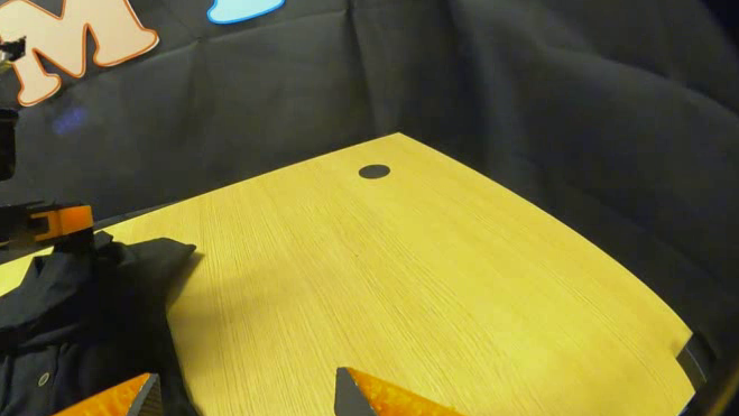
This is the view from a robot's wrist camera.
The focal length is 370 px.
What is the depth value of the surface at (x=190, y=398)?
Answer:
23.9 centimetres or so.
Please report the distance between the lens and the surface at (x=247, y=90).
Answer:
The surface at (x=247, y=90) sits about 70.5 centimetres away.
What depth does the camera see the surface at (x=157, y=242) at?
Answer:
The surface at (x=157, y=242) sits about 46.3 centimetres away.
